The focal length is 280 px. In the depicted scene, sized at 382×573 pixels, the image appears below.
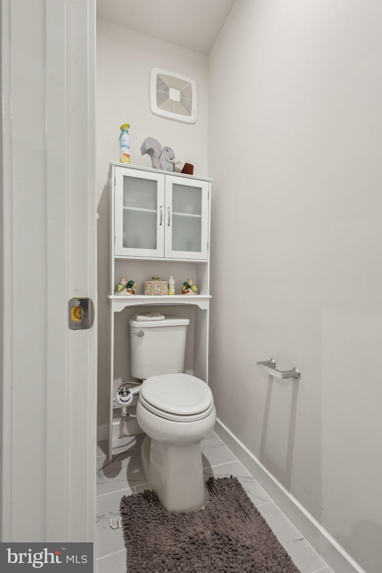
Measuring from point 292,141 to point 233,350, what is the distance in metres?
1.10

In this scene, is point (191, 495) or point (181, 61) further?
point (181, 61)

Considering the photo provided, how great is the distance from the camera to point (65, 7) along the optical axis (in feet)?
1.45

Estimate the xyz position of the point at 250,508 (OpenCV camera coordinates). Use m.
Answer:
(0.25, 0.94, 1.17)

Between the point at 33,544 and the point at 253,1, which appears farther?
the point at 253,1

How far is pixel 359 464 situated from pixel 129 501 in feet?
3.08

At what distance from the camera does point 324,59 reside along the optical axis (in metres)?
1.01

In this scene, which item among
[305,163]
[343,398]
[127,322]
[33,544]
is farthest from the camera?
[127,322]

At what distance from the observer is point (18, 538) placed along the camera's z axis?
1.43 feet

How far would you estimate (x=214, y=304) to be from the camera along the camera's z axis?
1.84 metres

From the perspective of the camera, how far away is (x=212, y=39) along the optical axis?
1.83 metres

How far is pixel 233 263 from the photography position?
1.62 metres

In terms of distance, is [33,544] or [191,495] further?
[191,495]

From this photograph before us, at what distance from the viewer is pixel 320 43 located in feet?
3.36

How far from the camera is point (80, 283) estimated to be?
47cm

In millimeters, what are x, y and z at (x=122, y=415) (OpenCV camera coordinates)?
(-395, 748, 1599)

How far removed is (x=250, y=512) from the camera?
1.14 m

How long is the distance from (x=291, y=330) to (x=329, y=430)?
0.38m

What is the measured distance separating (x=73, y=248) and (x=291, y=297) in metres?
0.95

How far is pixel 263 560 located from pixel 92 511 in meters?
0.83

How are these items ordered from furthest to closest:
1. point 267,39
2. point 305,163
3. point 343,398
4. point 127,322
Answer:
point 127,322 → point 267,39 → point 305,163 → point 343,398

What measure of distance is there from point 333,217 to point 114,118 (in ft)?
4.82

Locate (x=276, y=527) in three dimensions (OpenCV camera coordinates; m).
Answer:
(0.34, 0.95, 1.09)
